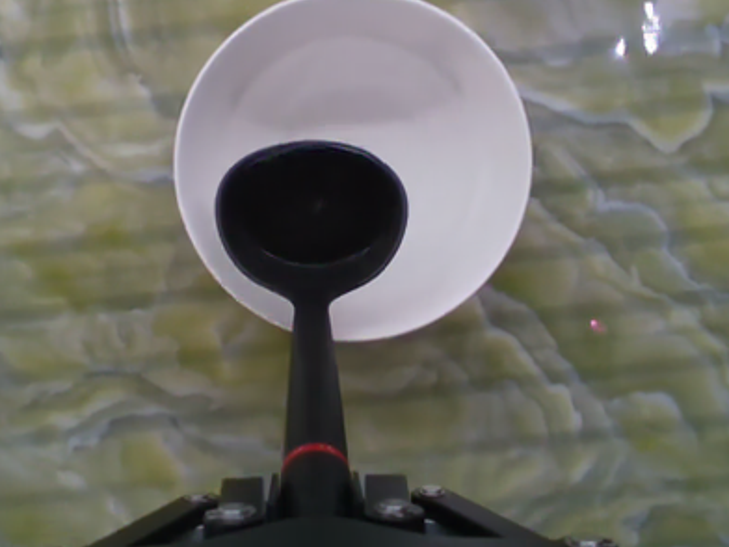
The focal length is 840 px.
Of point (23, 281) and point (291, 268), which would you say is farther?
point (23, 281)

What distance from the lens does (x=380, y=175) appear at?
0.319m

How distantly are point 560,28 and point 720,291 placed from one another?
0.189m

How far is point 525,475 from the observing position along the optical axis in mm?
544

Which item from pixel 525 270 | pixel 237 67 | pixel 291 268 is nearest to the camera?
pixel 291 268

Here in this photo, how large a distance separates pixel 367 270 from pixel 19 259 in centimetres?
28.8

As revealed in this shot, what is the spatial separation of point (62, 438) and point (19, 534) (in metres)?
0.071

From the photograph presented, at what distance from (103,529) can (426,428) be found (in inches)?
8.59

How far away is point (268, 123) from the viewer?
487 mm

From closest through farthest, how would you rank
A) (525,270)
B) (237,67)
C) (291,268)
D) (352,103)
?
1. (291,268)
2. (237,67)
3. (352,103)
4. (525,270)

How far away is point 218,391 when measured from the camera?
52.9 centimetres

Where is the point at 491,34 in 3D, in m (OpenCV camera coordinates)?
(0.076, -0.142, 0.501)

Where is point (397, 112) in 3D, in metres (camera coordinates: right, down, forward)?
(0.019, -0.094, 0.492)

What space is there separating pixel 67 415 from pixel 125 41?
23.5cm

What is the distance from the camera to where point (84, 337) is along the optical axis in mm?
521

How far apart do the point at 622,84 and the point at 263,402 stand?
293 millimetres

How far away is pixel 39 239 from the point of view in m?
0.510

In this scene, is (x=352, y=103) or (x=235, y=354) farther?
(x=235, y=354)

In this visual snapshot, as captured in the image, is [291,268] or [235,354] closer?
[291,268]

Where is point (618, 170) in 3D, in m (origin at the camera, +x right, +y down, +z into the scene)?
(0.154, -0.063, 0.516)

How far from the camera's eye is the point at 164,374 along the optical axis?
526mm

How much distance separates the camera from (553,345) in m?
0.531

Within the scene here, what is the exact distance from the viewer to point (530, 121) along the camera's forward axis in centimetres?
51.0
